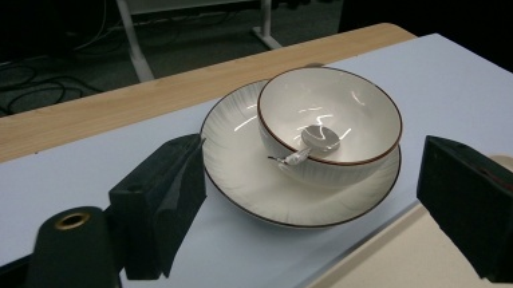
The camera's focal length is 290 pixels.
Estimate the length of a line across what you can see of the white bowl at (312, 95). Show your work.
Real size ~ 11.0 cm
Edges: (259, 126), (401, 126)
Apparent size = 401 - 259 = 142 px
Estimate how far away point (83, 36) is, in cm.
156.4
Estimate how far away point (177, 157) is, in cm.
7.9
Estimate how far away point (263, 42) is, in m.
1.786
